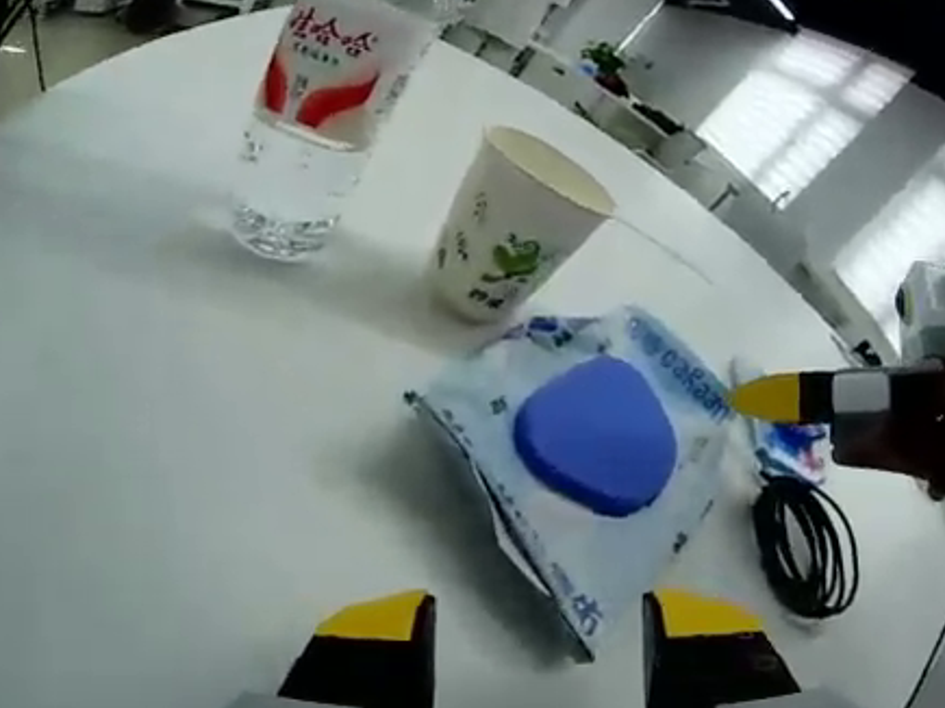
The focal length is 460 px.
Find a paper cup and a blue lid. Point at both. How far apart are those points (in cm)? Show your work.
Paper cup: pixel (526, 207), depth ~ 17.4 cm
Blue lid: pixel (594, 431), depth ~ 21.1 cm
Gap in the image plane ~ 9.7 cm
Depth gap = 21.1 - 17.4 = 3.7 cm
Distance = sqrt(gap in the image plane**2 + depth gap**2) = sqrt(9.7**2 + 3.7**2) = 10.4 cm
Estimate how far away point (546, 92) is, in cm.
263.5
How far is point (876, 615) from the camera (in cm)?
31.8
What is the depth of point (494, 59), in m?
2.191
